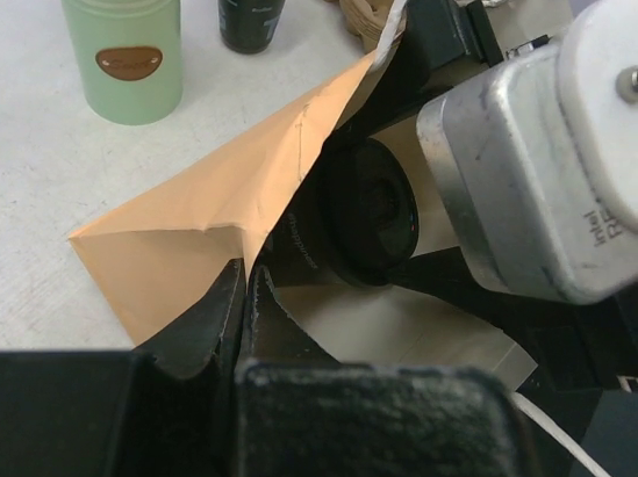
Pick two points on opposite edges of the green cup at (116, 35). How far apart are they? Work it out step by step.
Actual size: about 9.9 cm
Edge pixels: (73, 47), (179, 18)
Size in pixels = sqrt((179 - 73)^2 + (47 - 18)^2) = 110 px
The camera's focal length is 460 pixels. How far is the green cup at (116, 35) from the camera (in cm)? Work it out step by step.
Distance from the camera = focal length * actual size / size in pixels = 460 * 9.9 / 110 = 41.4 cm
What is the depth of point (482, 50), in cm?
13.5
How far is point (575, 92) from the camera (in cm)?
6.7
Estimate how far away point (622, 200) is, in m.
0.07
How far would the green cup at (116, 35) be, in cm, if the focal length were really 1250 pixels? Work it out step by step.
Distance from the camera = focal length * actual size / size in pixels = 1250 * 9.9 / 110 = 112.5 cm
